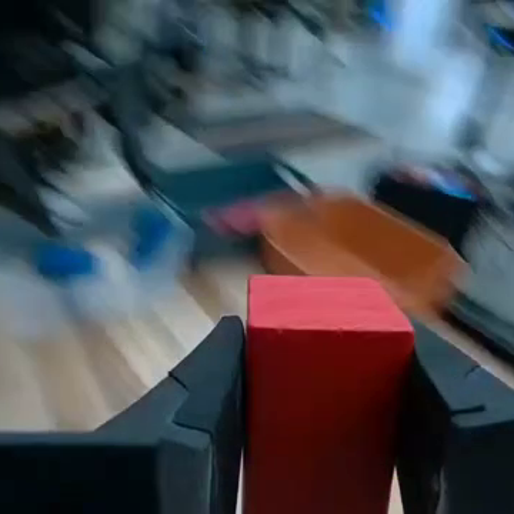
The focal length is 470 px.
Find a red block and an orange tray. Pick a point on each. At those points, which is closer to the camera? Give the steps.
Red block: pixel (330, 344), depth ≈ 8.4 cm
Orange tray: pixel (333, 236), depth ≈ 62.0 cm
Compare the depths: 8.4 < 62.0
Closer to the camera: red block
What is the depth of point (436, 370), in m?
0.076
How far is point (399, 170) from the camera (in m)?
2.206
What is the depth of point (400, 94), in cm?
505.2
